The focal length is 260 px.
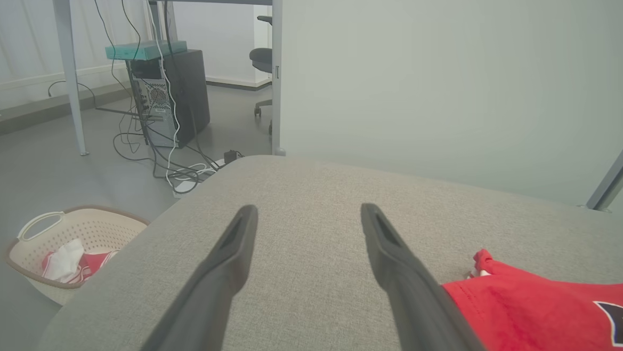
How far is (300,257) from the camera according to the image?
1.013ft

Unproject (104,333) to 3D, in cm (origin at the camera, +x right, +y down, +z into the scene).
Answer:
(-19.5, 14.8, 22.8)

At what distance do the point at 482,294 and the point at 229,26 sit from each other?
10.860ft

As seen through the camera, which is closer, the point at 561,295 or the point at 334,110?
the point at 561,295

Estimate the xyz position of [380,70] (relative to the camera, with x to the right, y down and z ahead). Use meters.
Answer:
(0.200, -0.302, 0.771)

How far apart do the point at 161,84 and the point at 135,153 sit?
1.463ft

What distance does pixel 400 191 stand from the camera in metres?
0.460

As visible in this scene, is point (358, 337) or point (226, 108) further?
point (226, 108)

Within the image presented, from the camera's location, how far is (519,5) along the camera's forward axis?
61.2 cm

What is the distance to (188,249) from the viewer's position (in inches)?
12.62

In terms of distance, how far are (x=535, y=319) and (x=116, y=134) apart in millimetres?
2157

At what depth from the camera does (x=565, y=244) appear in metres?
0.349

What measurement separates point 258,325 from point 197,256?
0.122 m

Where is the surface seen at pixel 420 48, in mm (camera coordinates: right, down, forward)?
(294, -342, 717)

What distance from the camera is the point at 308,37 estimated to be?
79.6 cm

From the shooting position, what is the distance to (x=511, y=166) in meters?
0.765

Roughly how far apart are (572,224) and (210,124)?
2.113 meters

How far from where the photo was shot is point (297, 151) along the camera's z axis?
3.195ft

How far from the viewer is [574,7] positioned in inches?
22.79

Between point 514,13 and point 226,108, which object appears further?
point 226,108

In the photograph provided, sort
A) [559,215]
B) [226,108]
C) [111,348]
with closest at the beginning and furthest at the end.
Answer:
[111,348], [559,215], [226,108]

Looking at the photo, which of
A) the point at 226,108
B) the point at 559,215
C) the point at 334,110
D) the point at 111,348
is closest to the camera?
the point at 111,348

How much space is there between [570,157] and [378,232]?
948 mm
